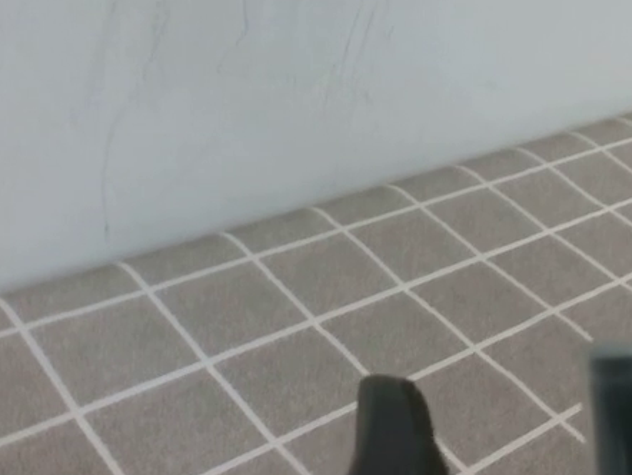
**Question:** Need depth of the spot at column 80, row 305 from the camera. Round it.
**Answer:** ~30 cm.

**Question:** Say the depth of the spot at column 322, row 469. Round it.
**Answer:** ~26 cm.

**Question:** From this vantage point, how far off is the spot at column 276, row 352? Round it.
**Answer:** ~30 cm.

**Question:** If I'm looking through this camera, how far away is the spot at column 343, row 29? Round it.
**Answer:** ~34 cm.

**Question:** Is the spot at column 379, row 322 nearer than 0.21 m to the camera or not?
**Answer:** No.

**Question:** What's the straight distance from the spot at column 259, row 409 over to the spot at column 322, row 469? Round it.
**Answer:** ~3 cm.

